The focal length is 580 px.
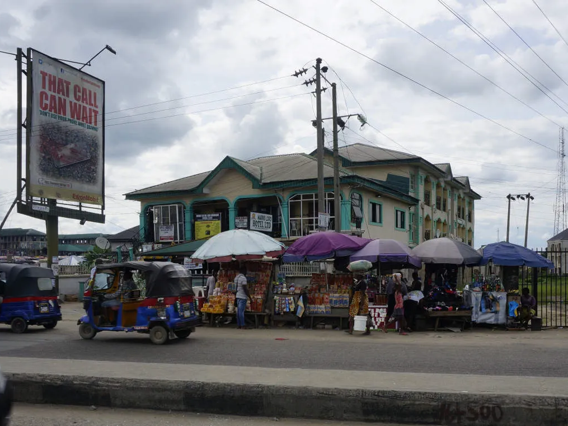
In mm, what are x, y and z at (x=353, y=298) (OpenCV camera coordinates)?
(2060, 2522, 17280)

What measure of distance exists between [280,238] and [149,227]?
1034 centimetres

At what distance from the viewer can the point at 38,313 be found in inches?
668

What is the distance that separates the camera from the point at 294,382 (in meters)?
7.55

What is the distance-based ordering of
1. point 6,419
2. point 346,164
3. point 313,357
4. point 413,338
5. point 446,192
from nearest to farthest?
point 6,419 < point 313,357 < point 413,338 < point 346,164 < point 446,192

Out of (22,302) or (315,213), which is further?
(315,213)

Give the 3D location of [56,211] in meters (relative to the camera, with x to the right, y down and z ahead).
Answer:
(-11.44, -0.08, 29.69)

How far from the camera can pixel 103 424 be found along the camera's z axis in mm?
7174

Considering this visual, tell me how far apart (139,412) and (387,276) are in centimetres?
1585

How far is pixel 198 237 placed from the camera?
1448 inches

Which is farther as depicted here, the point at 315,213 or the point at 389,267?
the point at 315,213

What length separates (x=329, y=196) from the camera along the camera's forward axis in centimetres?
3279

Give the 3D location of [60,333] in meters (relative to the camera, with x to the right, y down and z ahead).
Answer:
(-6.30, 3.41, 16.67)

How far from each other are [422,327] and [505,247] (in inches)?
137

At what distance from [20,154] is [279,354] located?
20.4m

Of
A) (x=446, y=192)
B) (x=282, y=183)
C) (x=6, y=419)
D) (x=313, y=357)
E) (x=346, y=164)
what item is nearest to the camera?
(x=6, y=419)

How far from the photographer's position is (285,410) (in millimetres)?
7276

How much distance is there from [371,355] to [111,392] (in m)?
5.69

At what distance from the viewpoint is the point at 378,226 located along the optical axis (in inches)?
1409

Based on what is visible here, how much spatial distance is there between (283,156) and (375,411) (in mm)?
34736

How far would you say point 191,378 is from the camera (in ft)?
26.1

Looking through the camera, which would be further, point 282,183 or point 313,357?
point 282,183

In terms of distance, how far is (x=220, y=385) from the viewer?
7.52m
